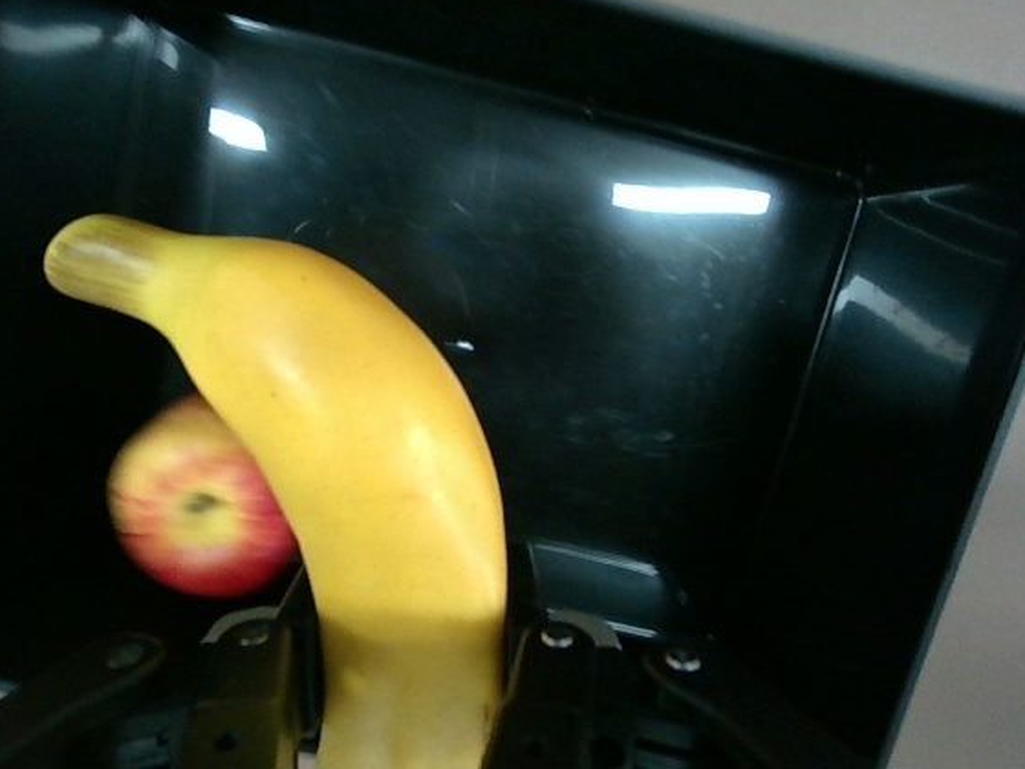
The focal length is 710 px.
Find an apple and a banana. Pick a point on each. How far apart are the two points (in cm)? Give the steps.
Apple: at (198, 520), depth ≈ 23.9 cm
Banana: at (341, 398), depth ≈ 11.7 cm
Gap in the image plane ≈ 8.7 cm
Depth gap = 23.9 - 11.7 = 12.2 cm
Distance = √(gap in the image plane² + depth gap²) = √(8.7² + 12.2²) = 15.0 cm
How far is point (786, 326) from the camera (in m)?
0.296
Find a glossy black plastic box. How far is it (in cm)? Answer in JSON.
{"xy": [723, 275], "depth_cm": 29.3}
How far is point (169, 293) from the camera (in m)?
0.130
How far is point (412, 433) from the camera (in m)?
0.119
